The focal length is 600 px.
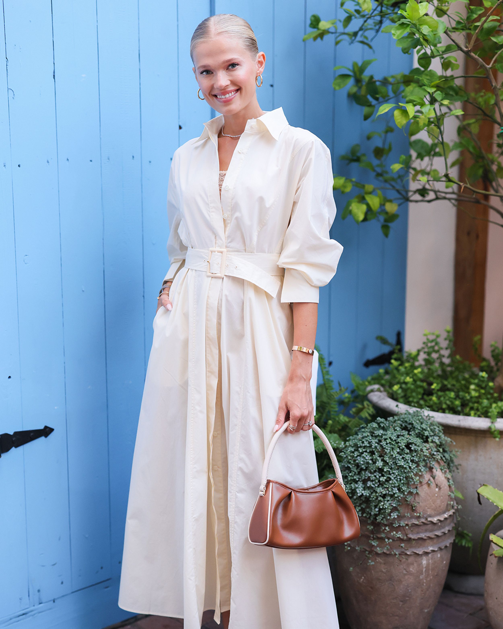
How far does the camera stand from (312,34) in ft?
7.29

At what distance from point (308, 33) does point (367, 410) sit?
1.46m

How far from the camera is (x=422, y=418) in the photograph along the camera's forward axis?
204 cm

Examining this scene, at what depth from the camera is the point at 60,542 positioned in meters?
1.88

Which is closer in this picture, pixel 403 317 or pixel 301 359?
pixel 301 359

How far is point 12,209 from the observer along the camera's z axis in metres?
1.70

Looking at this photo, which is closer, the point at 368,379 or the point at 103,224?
the point at 103,224

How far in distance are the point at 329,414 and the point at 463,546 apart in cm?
69

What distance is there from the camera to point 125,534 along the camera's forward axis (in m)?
1.74

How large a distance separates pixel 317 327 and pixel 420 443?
0.69 m

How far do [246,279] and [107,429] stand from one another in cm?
77

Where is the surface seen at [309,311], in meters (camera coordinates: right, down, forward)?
(0.15, -0.01, 1.54)

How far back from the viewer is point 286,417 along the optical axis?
5.10 feet

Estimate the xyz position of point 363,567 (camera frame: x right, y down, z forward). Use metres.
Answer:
(0.35, 0.79, 1.90)

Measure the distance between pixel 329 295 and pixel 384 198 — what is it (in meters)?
0.46

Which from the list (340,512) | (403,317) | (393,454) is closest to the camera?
(340,512)

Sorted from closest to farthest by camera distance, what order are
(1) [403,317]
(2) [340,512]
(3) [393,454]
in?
(2) [340,512] → (3) [393,454] → (1) [403,317]

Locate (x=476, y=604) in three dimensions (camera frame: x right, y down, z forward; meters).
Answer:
(0.81, 1.04, 2.18)

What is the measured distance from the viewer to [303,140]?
4.96 feet

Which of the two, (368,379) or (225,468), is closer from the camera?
(225,468)

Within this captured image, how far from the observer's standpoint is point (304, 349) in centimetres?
153

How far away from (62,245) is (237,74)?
0.73 m

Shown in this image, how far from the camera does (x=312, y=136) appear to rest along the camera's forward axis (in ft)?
4.99
